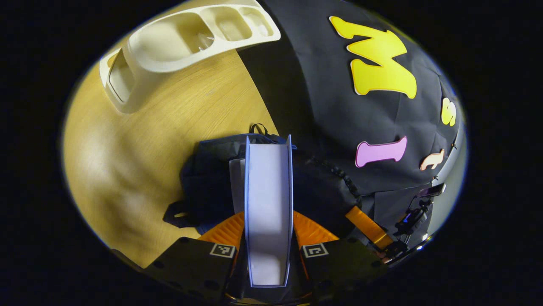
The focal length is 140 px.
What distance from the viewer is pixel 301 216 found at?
11.9 cm

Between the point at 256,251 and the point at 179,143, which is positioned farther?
the point at 179,143

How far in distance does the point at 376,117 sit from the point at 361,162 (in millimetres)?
277

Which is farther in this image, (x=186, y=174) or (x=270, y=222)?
(x=186, y=174)

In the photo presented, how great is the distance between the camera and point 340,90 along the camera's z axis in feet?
1.113

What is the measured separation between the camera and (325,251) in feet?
0.186

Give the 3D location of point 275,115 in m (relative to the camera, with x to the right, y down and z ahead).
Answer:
(0.018, -0.169, 0.490)

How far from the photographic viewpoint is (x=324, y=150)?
61.7cm

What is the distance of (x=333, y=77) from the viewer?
0.306 meters

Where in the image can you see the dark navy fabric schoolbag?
[211,178]

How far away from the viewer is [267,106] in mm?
459

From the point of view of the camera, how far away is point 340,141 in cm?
53.7

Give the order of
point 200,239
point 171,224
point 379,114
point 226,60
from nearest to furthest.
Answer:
point 200,239 < point 171,224 < point 226,60 < point 379,114

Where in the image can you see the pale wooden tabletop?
(140,161)

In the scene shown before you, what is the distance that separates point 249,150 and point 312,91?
36.4 cm

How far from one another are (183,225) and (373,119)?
66.2cm

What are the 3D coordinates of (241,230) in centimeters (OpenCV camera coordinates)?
(-2.4, 7.2, 9.4)

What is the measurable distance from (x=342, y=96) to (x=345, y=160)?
1.322ft

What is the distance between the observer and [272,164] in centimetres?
11.7
